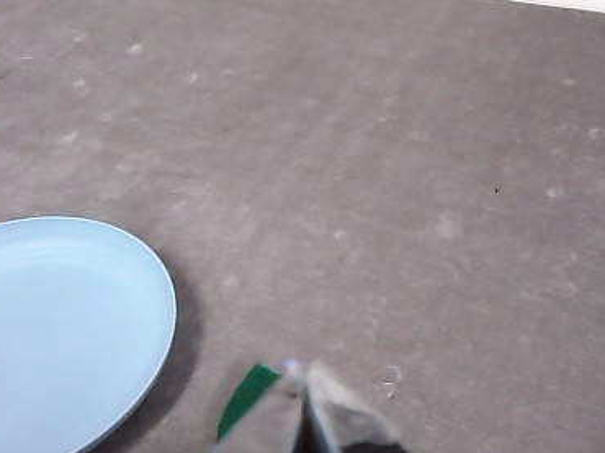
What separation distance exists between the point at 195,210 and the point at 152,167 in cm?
6.5

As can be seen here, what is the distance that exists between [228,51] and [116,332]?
34.5 cm

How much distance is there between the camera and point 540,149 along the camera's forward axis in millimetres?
576

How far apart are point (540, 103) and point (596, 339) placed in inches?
9.75

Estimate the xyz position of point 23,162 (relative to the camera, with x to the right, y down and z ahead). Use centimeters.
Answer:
(-22.3, -5.1, 59.6)

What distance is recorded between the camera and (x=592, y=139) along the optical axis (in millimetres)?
581

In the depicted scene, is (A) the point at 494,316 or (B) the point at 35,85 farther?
(B) the point at 35,85

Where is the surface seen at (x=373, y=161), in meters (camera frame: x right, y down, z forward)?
(0.056, -0.051, 0.577)

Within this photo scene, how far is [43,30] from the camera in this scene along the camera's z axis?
0.754 meters

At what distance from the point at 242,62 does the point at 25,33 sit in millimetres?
234

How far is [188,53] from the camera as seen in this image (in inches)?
27.91

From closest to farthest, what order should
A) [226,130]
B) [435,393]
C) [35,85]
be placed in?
[435,393], [226,130], [35,85]

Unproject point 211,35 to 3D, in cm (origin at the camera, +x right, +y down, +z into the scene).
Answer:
(-8.9, -18.8, 73.1)

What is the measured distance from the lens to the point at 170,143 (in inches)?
23.91

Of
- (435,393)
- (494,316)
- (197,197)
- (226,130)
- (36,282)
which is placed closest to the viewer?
(435,393)

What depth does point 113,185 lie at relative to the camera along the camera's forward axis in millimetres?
570

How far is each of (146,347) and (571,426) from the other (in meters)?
0.247

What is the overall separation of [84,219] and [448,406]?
0.270 m

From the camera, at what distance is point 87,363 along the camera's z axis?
17.41 inches

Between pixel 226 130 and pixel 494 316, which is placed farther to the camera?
pixel 226 130

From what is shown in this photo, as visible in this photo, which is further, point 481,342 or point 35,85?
point 35,85

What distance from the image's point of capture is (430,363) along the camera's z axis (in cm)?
43.6

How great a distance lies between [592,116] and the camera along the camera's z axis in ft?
1.978
